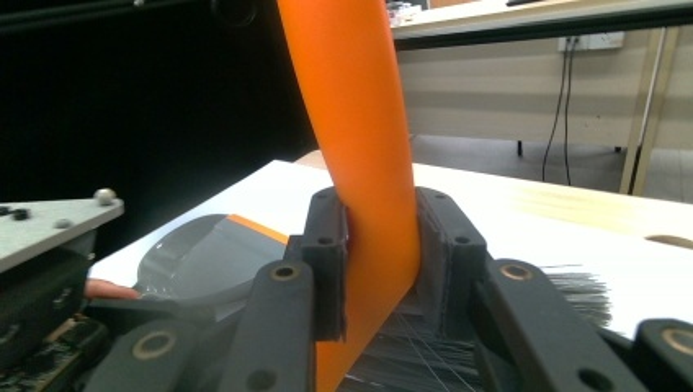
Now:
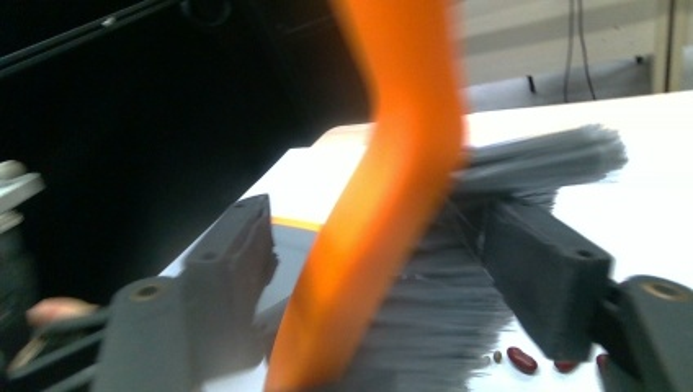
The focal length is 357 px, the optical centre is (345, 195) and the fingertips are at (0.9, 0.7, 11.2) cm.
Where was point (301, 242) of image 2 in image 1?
[260, 246]
